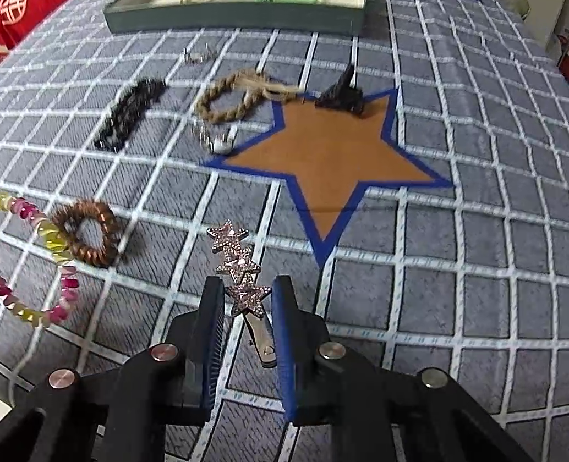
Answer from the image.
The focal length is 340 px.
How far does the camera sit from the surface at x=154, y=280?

About 0.178 m.

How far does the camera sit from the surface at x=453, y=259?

About 0.181 m.

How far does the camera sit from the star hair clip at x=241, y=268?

About 0.134 m.

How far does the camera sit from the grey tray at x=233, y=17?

About 0.286 m.

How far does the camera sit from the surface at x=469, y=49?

About 0.287 m.

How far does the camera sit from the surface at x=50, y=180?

About 0.213 m.

